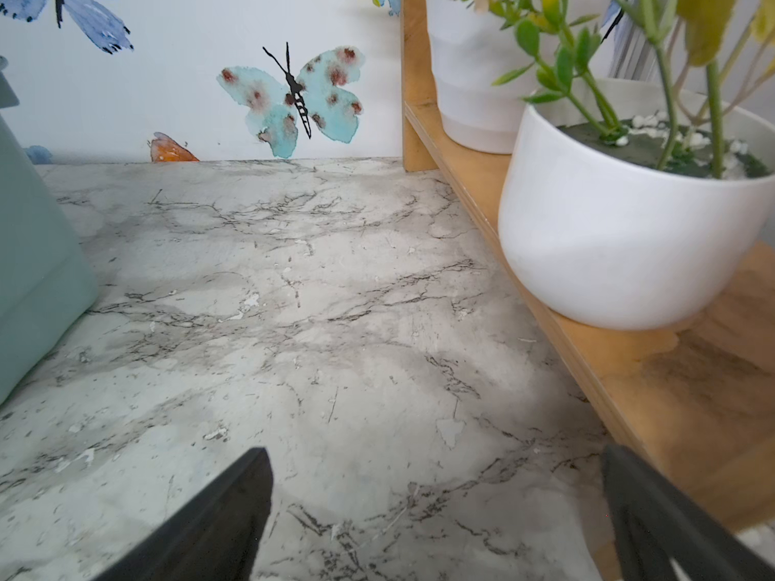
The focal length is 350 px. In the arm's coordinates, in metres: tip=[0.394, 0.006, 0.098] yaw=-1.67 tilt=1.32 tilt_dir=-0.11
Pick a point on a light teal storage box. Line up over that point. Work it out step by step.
Light teal storage box: at (27, 293)
Spot straight below the gripper: (419, 558)
Error right in the image ≈ -0.226 m
Error up in the image ≈ 0.099 m
Image right, in the arm's axes = (cos(yaw), sin(yaw)) = (cos(-1.67), sin(-1.67)) = (-0.099, -0.995)
Image up, in the arm's axes = (-sin(yaw), cos(yaw)) = (0.995, -0.099)
Move = error right × image right + error up × image up = -0.226 × (-0.099, -0.995) + 0.099 × (0.995, -0.099) = (0.121, 0.215) m
Target = tip + move = (0.394, 0.006) + (0.121, 0.215) = (0.515, 0.221) m
Length of the move = √(0.121² + 0.215²) = 0.247 m
Lined up to begin with (within 0.02 m)? 0.247 ≥ 0.02, so no
